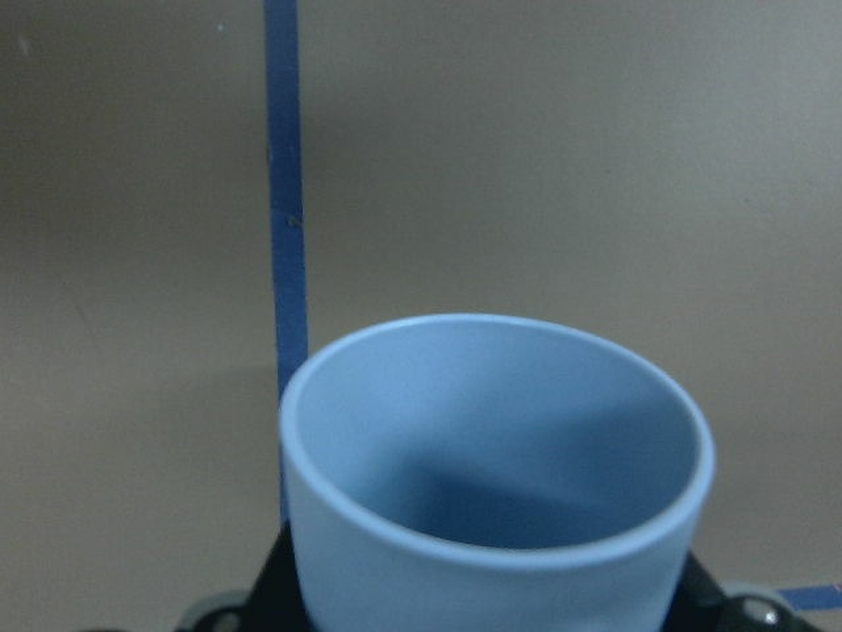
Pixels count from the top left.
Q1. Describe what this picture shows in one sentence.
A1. A light blue cup, seen from above at an angle, is at the bottom of the view in front of dark gripper parts, over a plain greyish-brown surface marked with blue tape lines.

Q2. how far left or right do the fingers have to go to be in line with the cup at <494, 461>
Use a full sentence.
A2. The side-to-side move that centers the gripper on the cup at <494, 461> is 0.005 meters right.

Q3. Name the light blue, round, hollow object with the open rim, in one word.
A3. Cup

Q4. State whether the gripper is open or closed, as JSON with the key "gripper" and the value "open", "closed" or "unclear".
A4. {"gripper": "unclear"}

